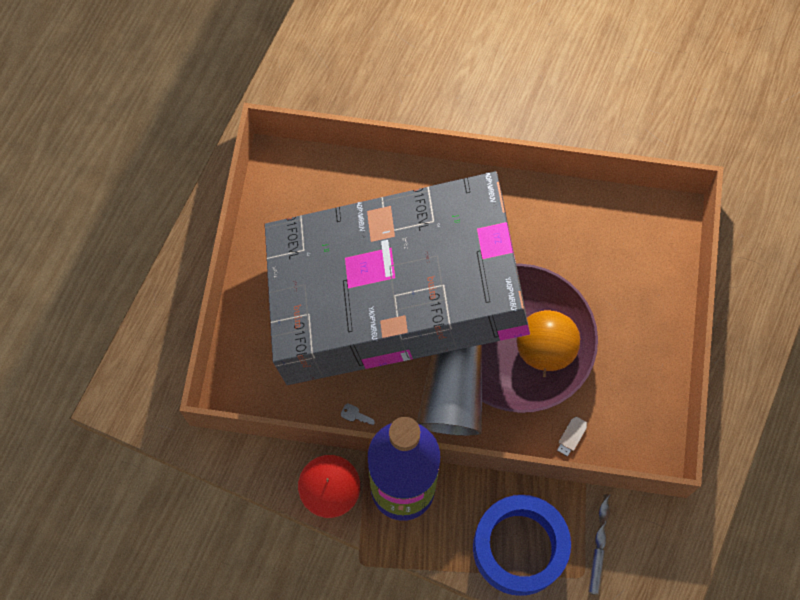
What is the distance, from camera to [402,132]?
61.82 inches

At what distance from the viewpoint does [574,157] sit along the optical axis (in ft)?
5.136

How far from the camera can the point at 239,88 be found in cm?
249.1

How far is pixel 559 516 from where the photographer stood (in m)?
1.432

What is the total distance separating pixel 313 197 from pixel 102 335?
34.02 inches

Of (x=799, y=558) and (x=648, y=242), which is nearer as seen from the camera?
(x=648, y=242)

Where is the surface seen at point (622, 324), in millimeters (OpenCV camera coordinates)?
(276, 30, 1554)

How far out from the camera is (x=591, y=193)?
1611 mm

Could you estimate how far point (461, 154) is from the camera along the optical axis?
1605 mm

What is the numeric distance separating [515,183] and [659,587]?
0.532 metres

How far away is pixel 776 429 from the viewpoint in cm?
227.1

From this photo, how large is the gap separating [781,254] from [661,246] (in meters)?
0.152

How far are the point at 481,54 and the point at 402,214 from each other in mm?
325

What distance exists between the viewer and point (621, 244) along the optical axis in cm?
158.8

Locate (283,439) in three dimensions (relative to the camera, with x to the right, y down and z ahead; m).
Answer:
(-0.140, 0.168, 1.509)

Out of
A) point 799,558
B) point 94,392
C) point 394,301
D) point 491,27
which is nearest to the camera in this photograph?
point 394,301
